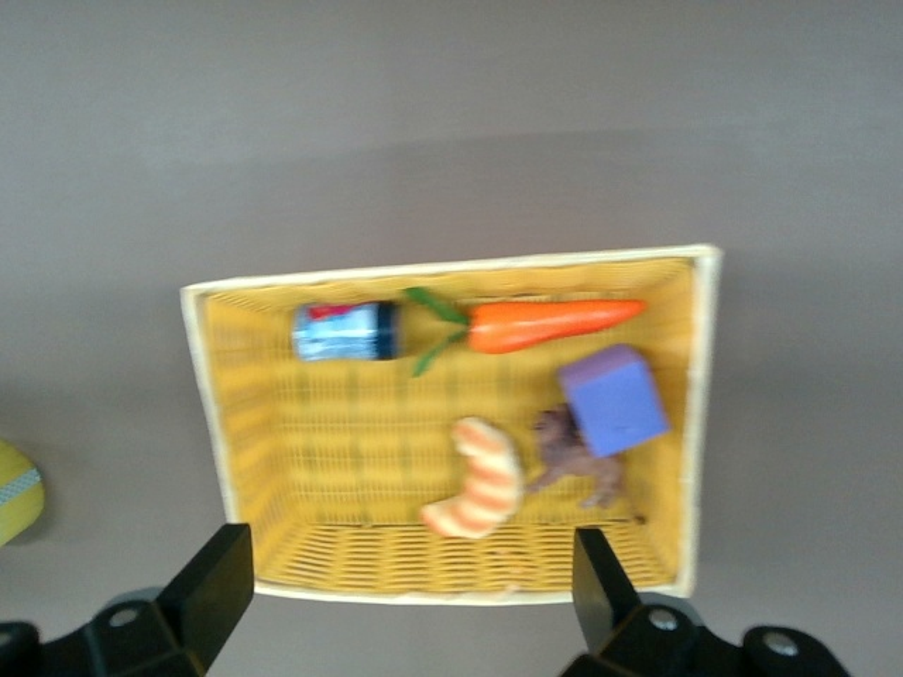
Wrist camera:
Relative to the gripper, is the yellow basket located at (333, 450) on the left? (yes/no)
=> yes
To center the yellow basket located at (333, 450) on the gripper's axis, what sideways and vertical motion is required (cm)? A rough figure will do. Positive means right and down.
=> -10, 8
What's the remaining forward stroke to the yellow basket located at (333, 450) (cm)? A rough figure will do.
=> 34
